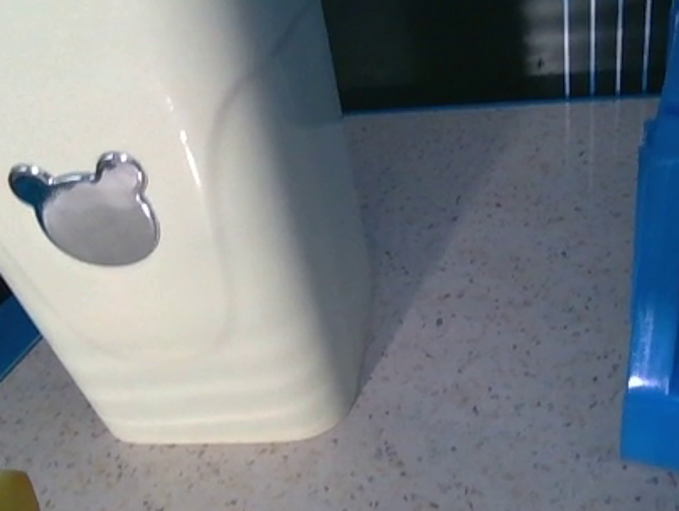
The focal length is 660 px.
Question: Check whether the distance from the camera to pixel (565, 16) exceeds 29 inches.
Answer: nope

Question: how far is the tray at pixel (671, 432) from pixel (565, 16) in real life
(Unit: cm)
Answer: 37 centimetres

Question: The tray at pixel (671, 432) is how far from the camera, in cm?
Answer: 19 centimetres

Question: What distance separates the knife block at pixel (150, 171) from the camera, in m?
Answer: 0.20 metres

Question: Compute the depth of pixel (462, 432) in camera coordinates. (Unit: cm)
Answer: 26 centimetres

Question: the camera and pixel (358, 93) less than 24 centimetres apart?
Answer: nope

